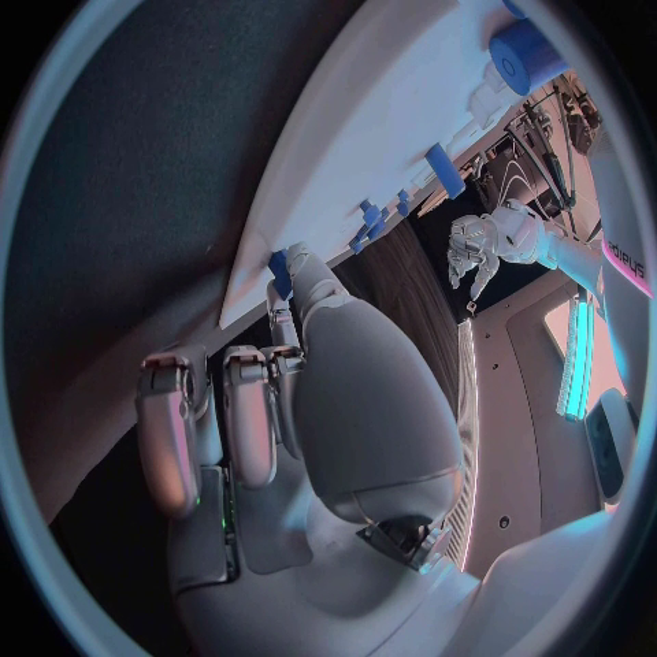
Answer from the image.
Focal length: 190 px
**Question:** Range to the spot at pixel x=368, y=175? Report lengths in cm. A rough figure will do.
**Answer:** Looks like 10 centimeters.

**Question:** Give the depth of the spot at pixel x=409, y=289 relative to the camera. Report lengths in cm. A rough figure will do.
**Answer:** 154 centimeters, roughly.

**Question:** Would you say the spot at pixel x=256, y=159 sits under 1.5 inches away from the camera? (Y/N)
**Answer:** N

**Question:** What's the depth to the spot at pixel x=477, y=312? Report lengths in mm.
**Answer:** Approximately 2202 millimeters.

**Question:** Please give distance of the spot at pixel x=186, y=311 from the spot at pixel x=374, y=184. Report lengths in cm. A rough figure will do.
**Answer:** It's about 15 centimeters.

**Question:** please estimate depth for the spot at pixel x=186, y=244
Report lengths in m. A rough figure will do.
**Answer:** Maybe 0.07 meters.

